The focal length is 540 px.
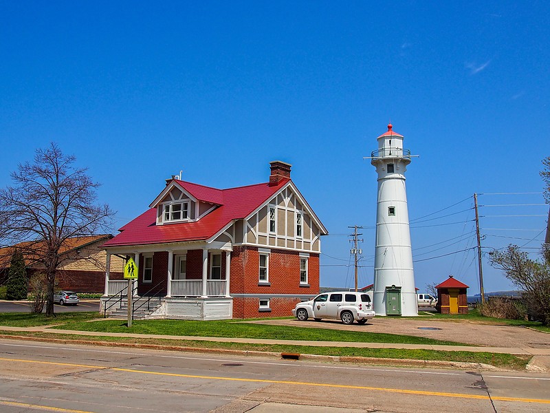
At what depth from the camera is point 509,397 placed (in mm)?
10023

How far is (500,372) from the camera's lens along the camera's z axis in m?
13.3

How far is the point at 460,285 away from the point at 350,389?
39.9 meters

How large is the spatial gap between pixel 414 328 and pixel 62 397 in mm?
19867

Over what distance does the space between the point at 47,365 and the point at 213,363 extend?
4221mm

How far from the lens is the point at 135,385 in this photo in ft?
35.9

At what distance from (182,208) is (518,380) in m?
24.9

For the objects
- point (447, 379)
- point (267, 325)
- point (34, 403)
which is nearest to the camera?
point (34, 403)

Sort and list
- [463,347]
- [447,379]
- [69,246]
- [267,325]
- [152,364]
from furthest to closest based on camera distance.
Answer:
1. [69,246]
2. [267,325]
3. [463,347]
4. [152,364]
5. [447,379]

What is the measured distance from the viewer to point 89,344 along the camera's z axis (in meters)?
19.8

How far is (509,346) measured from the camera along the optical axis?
18156 mm

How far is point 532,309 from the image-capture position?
32.6 m

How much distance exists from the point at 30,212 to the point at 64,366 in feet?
54.7

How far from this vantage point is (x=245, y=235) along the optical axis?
103 feet

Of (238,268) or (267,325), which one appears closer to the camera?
(267,325)

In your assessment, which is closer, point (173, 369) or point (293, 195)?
point (173, 369)

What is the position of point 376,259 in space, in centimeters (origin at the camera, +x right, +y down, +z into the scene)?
(793, 417, 4259)

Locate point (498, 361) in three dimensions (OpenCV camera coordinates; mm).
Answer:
(5956, 4121, 14547)

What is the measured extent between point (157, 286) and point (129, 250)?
9.15ft

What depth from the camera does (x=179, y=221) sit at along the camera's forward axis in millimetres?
33812

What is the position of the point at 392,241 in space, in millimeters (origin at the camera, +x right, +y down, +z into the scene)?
(9007, 2652, 41625)

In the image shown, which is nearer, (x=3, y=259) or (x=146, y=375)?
(x=146, y=375)

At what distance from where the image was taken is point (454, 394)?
33.5 feet
